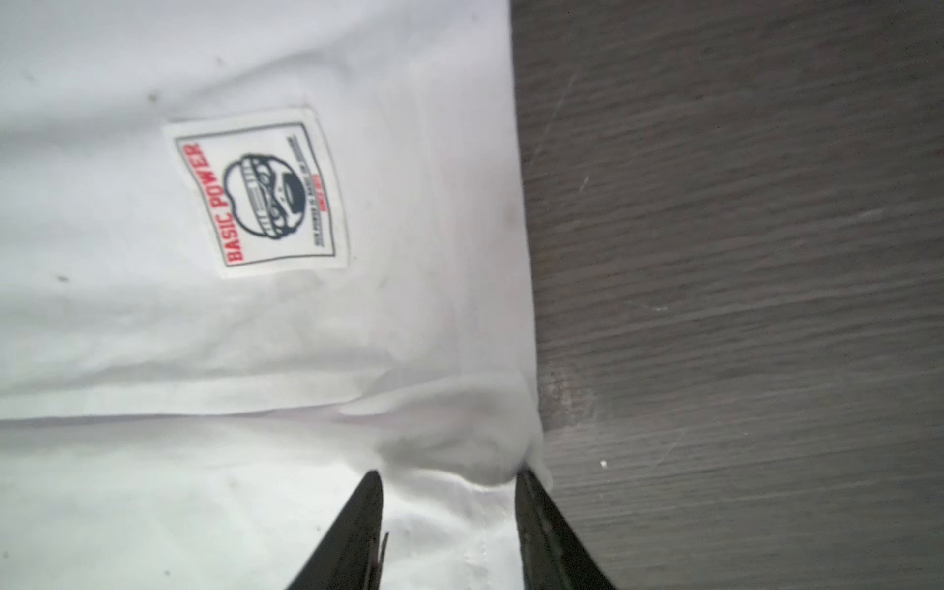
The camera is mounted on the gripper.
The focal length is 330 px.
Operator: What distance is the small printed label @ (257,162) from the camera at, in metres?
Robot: 0.078 metres
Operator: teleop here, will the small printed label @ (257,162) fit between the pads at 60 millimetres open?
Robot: yes
